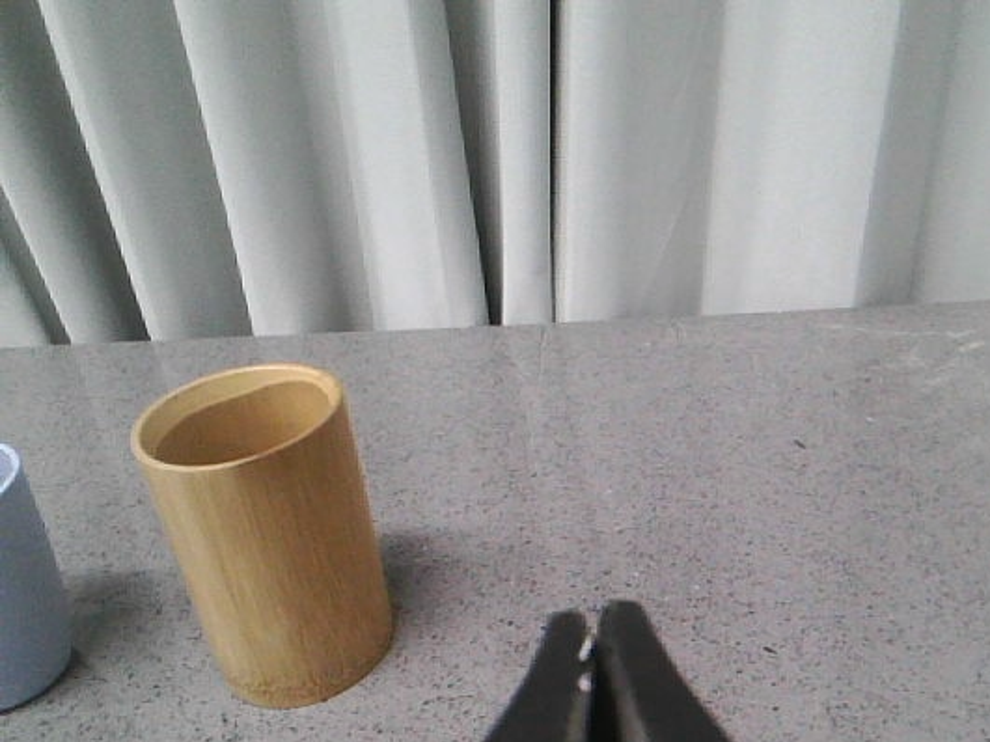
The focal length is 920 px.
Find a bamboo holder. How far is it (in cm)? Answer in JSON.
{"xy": [291, 467], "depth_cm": 34.7}
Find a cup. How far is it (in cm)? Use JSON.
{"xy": [34, 610], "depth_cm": 40.1}
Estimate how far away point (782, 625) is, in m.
0.430
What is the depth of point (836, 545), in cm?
47.7
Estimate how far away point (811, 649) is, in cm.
41.6
